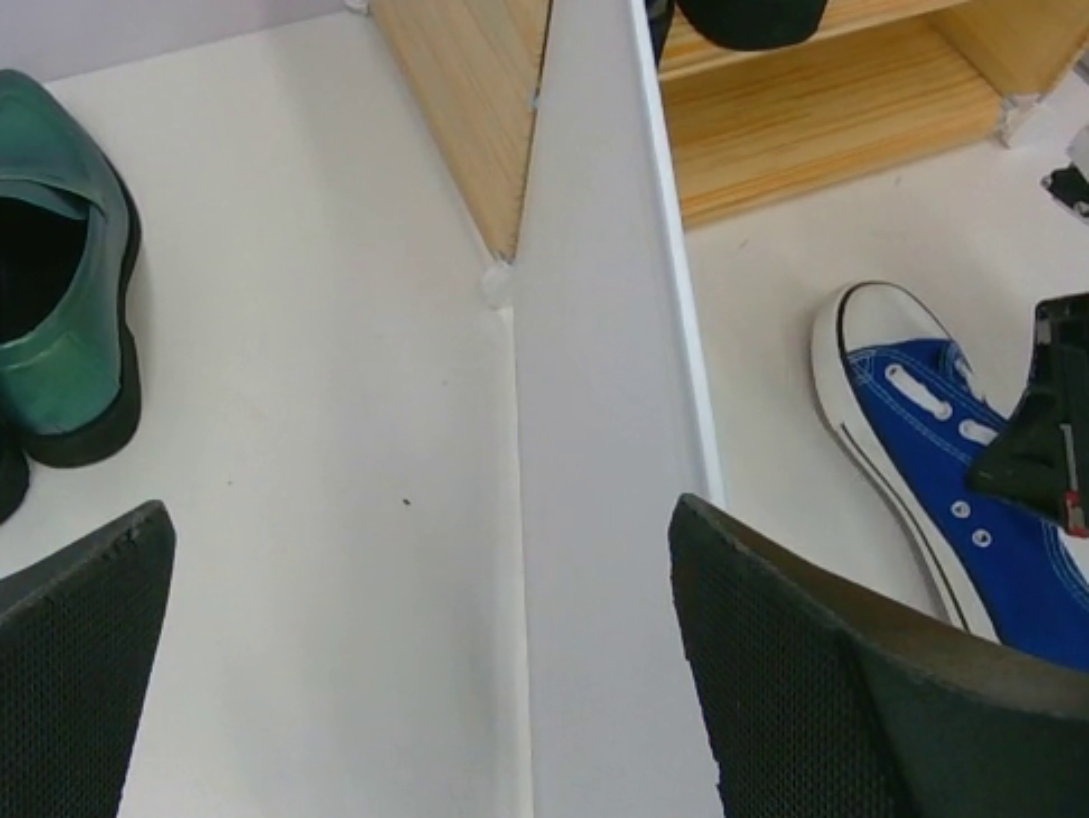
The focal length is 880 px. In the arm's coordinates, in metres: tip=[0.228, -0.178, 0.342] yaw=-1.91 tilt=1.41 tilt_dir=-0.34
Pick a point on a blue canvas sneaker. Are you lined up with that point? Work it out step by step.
Blue canvas sneaker: pixel (901, 404)
Going straight down, the gripper lands at: (415, 781)
Error right in the picture: about 0.272 m
Error up in the picture: about 0.187 m
Picture right, in the arm's axes = (cos(yaw), sin(yaw)) = (cos(-1.91), sin(-1.91)) = (-0.333, -0.943)
Picture up, in the arm's axes = (-sin(yaw), cos(yaw)) = (0.943, -0.333)
Move = error right * picture right + error up * picture up = 0.272 * (-0.333, -0.943) + 0.187 * (0.943, -0.333) = (0.086, -0.319) m
New position = tip + move = (0.228, -0.178) + (0.086, -0.319) = (0.314, -0.497) m
Distance to move = sqrt(0.086^2 + (-0.319)^2) = 0.330 m
Lined up (within 0.02 m)? 0.330 >= 0.02, so no
